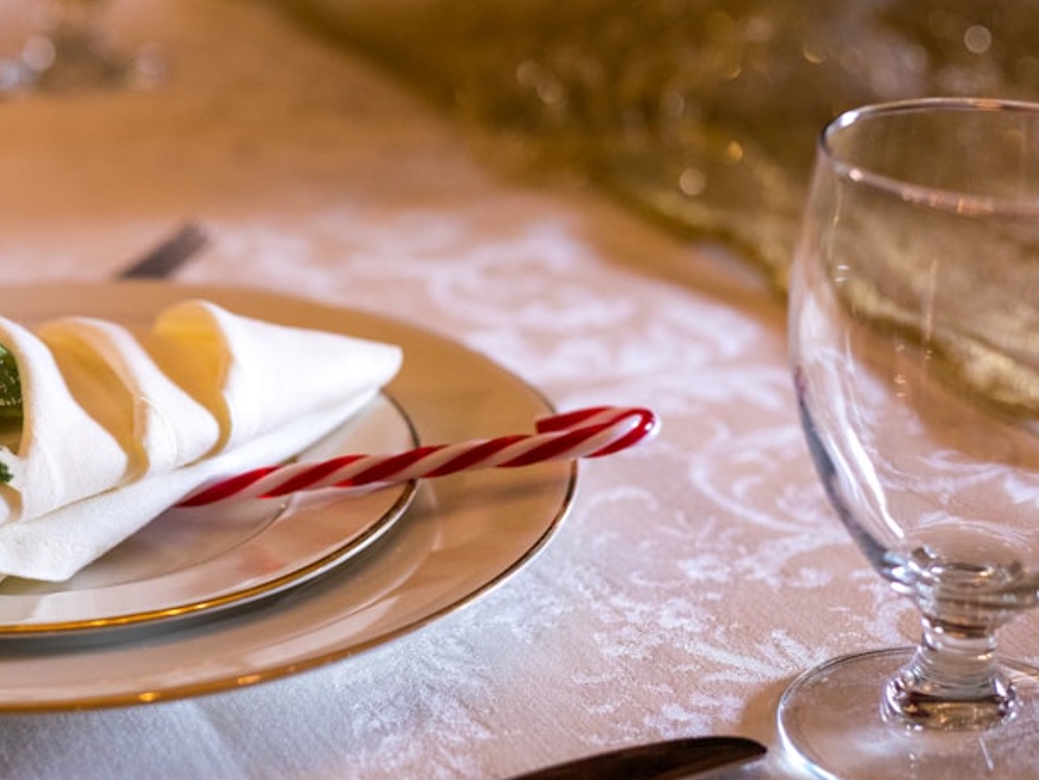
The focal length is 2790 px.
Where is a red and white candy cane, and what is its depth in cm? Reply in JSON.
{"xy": [447, 457], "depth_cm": 68.2}
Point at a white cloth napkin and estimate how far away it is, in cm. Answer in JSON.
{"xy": [65, 445], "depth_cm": 64.6}
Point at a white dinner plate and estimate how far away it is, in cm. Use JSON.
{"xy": [40, 675], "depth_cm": 61.0}
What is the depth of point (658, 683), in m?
0.65
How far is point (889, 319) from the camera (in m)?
0.60
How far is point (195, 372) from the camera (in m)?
0.69
